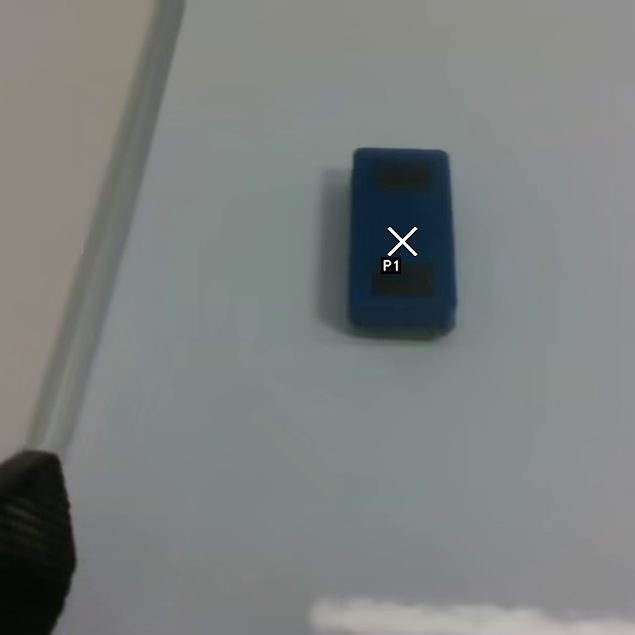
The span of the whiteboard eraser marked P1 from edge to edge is 6.2 cm.
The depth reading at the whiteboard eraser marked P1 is 38.5 cm.
